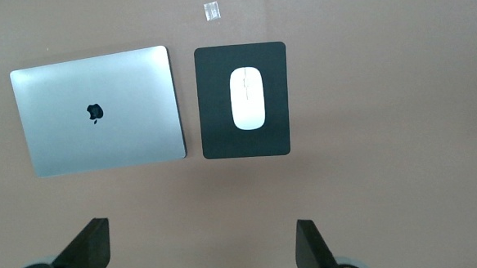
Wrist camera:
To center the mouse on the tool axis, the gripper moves 5.3 cm to the right and 4.7 cm up.
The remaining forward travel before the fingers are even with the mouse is 41.3 cm.
